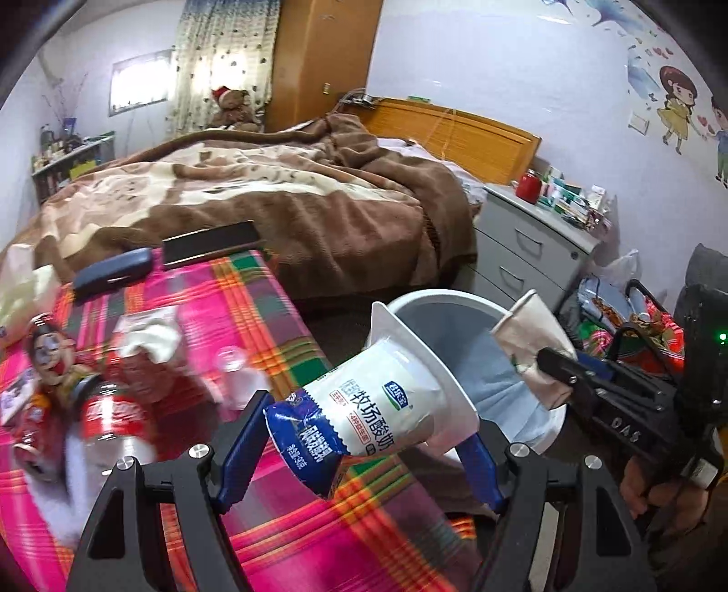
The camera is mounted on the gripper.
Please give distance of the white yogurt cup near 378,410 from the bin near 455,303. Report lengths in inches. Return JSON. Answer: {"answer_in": 12}
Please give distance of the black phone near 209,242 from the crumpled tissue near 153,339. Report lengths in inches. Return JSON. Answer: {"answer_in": 10}
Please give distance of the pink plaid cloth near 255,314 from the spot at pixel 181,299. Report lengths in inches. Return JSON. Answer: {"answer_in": 4}
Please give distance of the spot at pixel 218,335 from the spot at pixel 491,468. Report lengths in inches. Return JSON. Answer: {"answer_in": 10}
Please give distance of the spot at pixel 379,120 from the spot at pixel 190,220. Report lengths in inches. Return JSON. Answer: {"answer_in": 61}
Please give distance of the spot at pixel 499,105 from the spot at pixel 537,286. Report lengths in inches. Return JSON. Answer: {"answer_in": 38}
